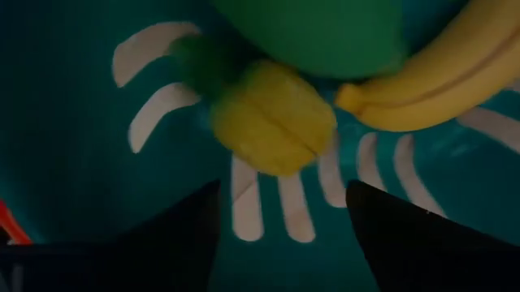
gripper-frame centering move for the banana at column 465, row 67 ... right: 76 millimeters, up: 50 millimeters
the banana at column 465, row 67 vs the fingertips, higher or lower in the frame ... higher
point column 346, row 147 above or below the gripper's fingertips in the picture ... above
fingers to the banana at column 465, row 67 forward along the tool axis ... 20 millimeters
